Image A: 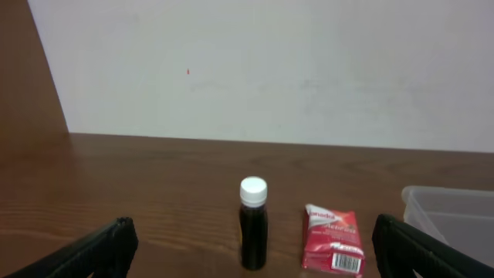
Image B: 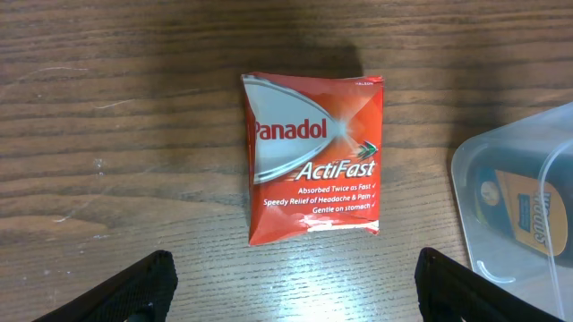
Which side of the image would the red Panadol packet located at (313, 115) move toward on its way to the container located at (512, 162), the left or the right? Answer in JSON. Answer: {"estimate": "right"}
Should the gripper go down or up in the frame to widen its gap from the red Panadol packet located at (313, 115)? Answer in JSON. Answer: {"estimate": "down"}
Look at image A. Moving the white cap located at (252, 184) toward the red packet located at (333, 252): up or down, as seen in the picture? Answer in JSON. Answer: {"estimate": "down"}
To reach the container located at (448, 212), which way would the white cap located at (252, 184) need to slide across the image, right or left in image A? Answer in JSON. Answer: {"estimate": "right"}
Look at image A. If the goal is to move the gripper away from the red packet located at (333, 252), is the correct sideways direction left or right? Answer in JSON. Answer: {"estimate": "left"}
